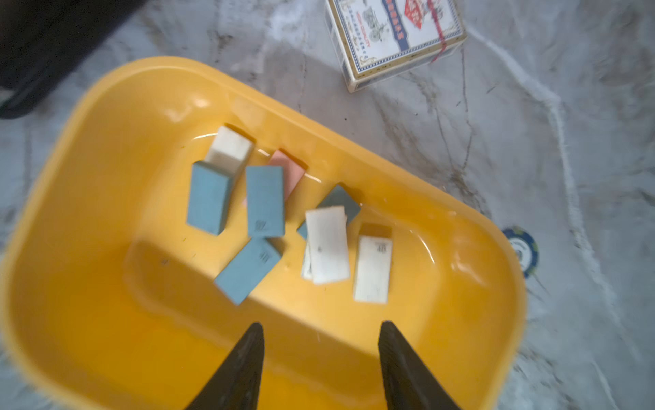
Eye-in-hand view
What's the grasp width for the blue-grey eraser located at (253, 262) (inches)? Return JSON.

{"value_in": 0.9}

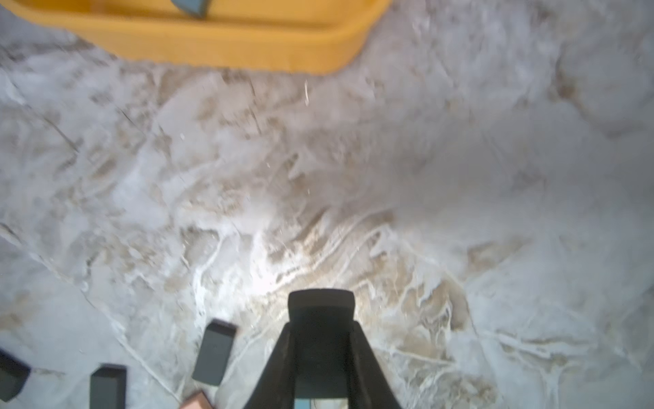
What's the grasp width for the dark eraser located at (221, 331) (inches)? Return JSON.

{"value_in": 1.0}

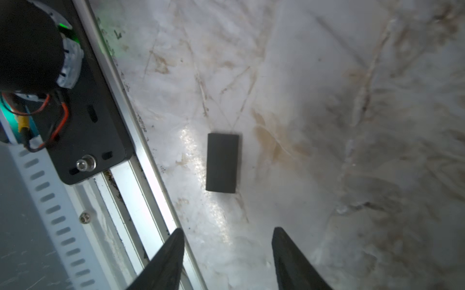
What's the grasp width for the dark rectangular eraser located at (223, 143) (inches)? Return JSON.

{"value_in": 1.0}

